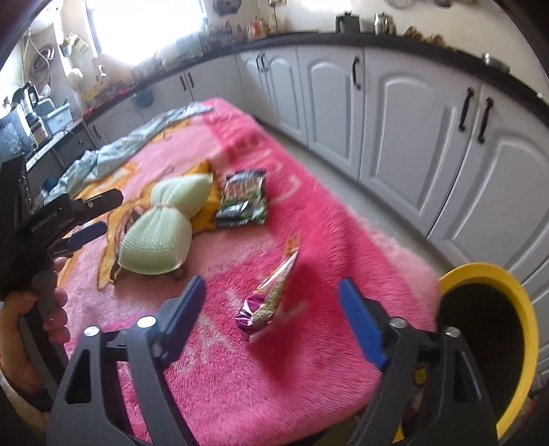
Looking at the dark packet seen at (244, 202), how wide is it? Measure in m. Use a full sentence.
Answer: The span of the dark packet seen at (244, 202) from edge to edge is 0.048 meters.
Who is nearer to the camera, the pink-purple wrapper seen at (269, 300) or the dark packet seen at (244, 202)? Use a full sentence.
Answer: Between the pink-purple wrapper seen at (269, 300) and the dark packet seen at (244, 202), the lens is nearest to the pink-purple wrapper.
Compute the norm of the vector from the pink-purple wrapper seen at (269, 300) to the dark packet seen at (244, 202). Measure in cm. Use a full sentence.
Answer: The segment joining the pink-purple wrapper seen at (269, 300) and the dark packet seen at (244, 202) has a length of 11.4 centimeters.
